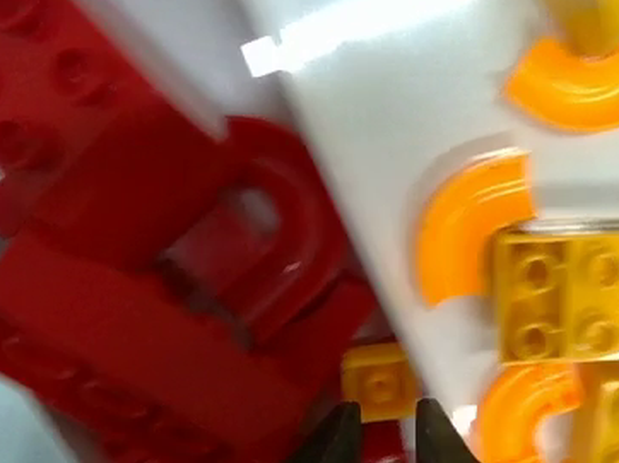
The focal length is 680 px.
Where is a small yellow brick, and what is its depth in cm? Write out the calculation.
Position in the image: (380, 375)
Opposite edges: (371, 343), (389, 419)
Size in the image = √((389 − 371)² + (419 − 343)²) = 78 px
Actual size ≈ 1.9 cm
Distance from the camera = focal length × actual size ÷ size in the image = 680 × 1.9 ÷ 78 = 16.6 cm
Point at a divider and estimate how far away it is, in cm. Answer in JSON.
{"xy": [358, 101], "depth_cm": 15.9}
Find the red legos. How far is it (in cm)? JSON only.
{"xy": [118, 357], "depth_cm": 12.5}
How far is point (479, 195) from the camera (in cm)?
16.3
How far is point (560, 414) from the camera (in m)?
0.187
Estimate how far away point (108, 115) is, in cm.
11.8
